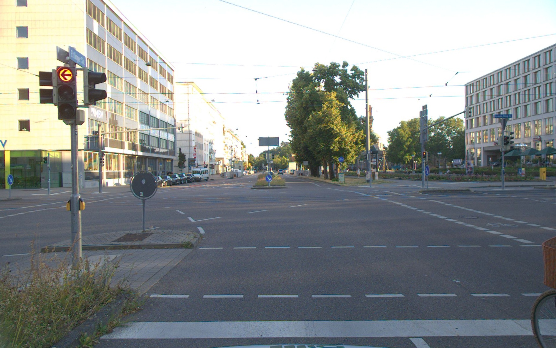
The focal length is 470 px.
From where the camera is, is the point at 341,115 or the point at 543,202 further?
the point at 341,115

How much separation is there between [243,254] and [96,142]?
134 ft

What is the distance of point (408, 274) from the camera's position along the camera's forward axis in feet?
23.9

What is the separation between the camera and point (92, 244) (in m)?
9.79

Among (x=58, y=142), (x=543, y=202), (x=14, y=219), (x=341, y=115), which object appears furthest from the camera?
(x=341, y=115)

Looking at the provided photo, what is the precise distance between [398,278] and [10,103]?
56.2 m

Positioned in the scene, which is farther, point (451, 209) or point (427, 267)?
point (451, 209)

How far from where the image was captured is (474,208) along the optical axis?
17924 mm

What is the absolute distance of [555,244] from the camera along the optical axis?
3.45 metres

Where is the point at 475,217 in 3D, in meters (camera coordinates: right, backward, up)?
(6.32, -15.29, -1.45)

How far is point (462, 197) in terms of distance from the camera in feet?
74.6

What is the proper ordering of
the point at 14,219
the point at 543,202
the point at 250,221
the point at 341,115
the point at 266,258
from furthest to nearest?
the point at 341,115 > the point at 543,202 > the point at 14,219 > the point at 250,221 > the point at 266,258

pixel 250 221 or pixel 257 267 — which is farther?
pixel 250 221

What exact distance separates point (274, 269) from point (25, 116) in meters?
53.6

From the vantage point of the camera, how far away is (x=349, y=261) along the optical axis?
27.4ft

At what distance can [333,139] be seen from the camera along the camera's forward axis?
5730cm

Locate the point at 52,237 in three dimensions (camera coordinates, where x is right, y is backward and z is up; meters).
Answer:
(-6.09, -12.36, -1.66)

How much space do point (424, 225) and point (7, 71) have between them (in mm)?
53441

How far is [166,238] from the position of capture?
10.6 metres

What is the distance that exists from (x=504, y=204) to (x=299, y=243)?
12.3 metres

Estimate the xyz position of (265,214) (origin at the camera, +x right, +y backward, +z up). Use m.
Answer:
(-0.61, -16.65, -1.47)

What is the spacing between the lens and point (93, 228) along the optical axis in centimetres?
1395

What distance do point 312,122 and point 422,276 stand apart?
53561 millimetres
